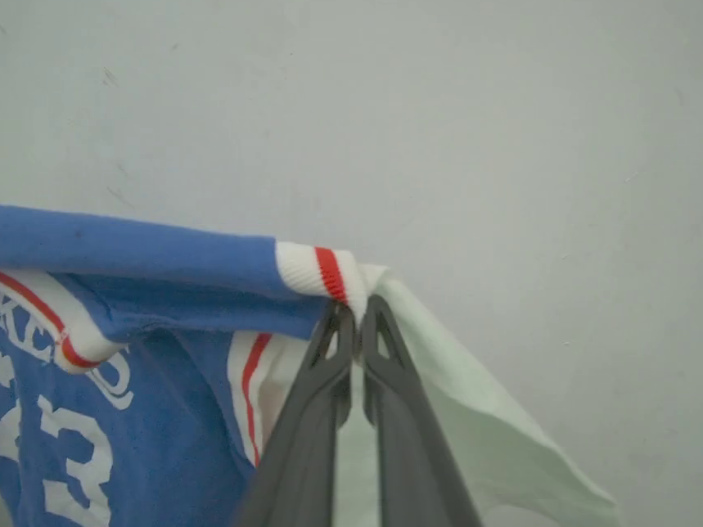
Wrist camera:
The distance between the camera and point (591, 168) comes out to 23.6 cm.
The distance of point (602, 111) from point (688, 391) is about 19.2 cm.
The distance between the lens and point (380, 157) is 27.2 cm.
The straight-line distance between point (380, 157) and point (591, 168) is 12.9 cm.
Depth comparison of point (147, 20) and point (602, 111): the farther is point (147, 20).
The distance of point (295, 25) from point (306, 24) is about 0.8 cm.
In this image, the depth of point (306, 24) is roughly 26.4 cm.
The distance from the camera to point (295, 25) is 26.6 cm.
